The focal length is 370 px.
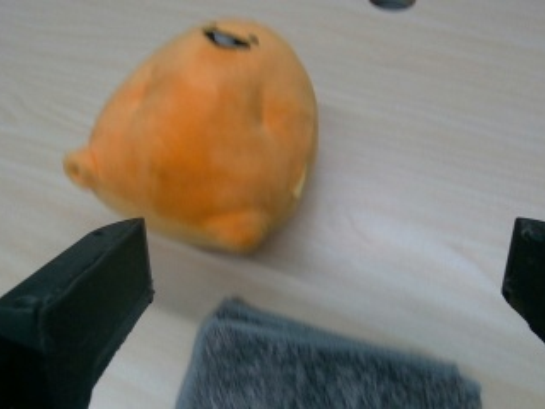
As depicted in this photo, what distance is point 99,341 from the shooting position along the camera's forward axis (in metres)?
0.071

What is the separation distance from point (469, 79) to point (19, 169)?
37.6cm

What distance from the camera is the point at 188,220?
0.612ft

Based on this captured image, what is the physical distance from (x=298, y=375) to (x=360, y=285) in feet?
0.221

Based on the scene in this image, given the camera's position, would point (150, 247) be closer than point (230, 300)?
No

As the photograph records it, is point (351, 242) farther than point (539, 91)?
No

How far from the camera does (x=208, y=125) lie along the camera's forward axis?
177 millimetres

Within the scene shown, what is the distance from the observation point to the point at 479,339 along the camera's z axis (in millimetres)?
205

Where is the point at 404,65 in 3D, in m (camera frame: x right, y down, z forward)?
(0.118, -0.124, 0.324)

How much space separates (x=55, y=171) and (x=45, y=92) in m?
0.095

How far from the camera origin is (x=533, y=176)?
0.839 ft

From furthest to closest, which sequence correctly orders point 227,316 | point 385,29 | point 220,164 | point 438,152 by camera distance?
point 385,29 → point 438,152 → point 227,316 → point 220,164

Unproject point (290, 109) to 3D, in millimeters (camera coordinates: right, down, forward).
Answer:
(10, -52, 203)

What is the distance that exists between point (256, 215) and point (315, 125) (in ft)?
0.236

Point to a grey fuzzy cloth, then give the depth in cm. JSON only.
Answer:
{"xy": [317, 367], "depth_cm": 19.0}

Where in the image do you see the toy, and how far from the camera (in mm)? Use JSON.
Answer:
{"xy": [206, 137], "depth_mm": 177}

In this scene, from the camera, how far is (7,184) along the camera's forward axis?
293 millimetres

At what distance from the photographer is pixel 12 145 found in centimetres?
31.3

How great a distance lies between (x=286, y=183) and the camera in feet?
0.655
